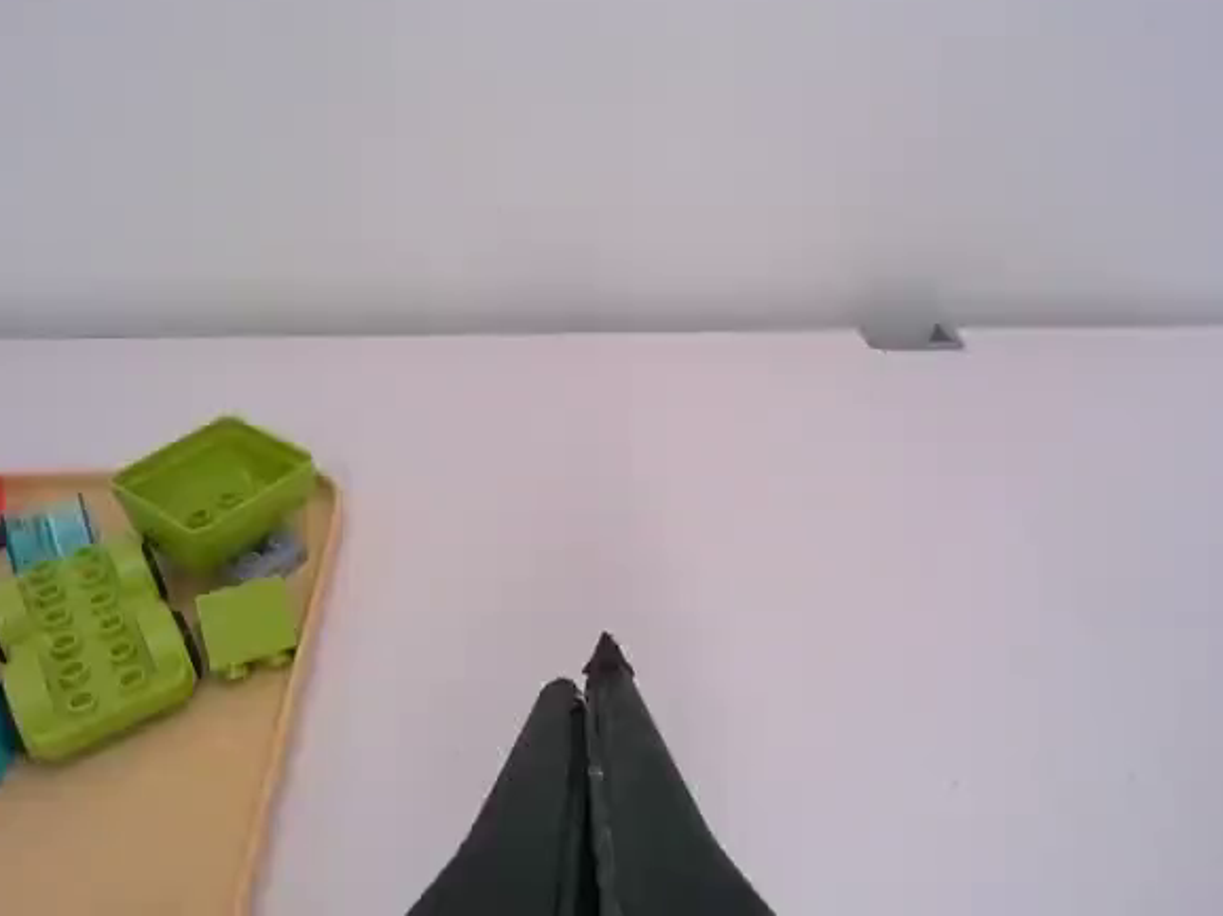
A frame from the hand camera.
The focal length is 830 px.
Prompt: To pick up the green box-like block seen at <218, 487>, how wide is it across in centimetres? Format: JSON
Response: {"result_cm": 7.0}

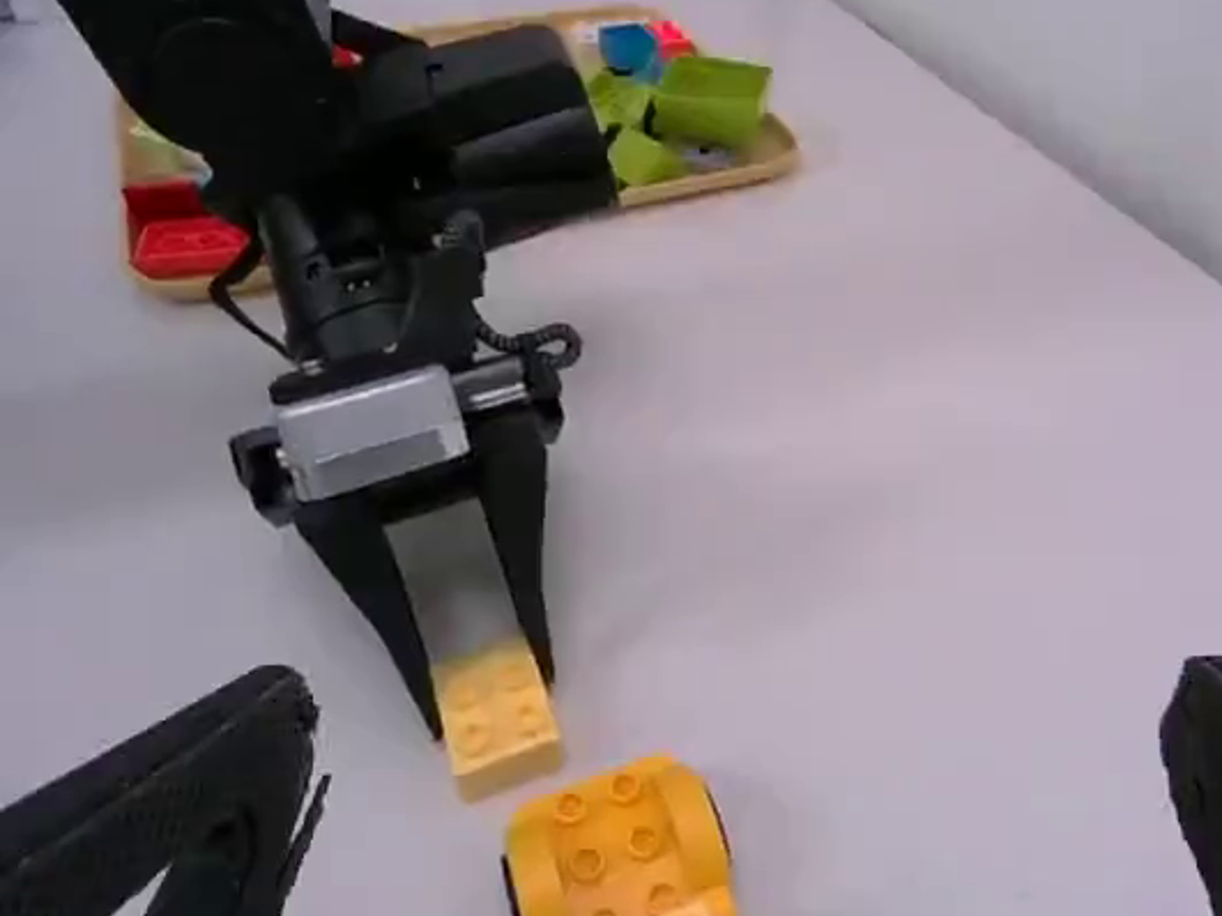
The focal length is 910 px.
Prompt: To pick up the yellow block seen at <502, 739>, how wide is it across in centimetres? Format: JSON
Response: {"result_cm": 3.3}

